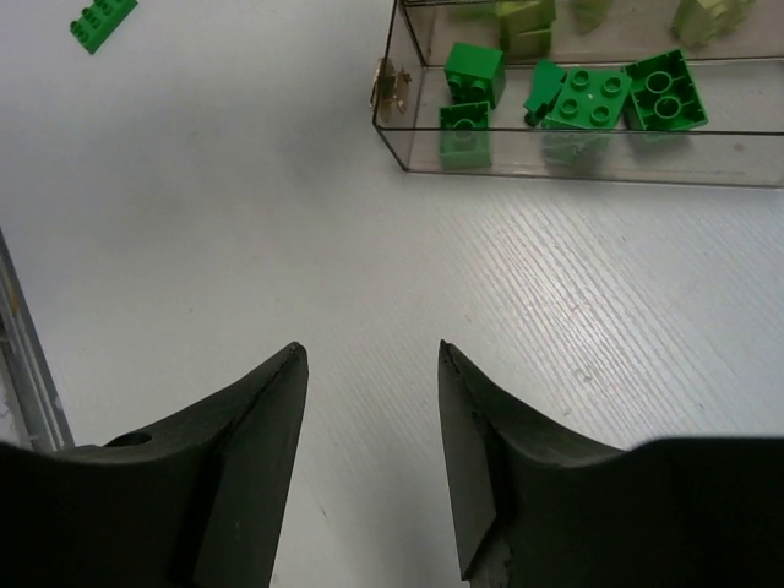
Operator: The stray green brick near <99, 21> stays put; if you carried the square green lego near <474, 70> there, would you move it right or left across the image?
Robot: left
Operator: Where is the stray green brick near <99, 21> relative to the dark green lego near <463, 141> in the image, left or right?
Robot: left
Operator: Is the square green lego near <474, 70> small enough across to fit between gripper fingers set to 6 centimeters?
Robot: Yes.
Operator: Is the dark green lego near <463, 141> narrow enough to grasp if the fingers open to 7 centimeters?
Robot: Yes.
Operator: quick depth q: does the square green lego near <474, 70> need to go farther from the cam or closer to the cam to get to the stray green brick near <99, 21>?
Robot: farther
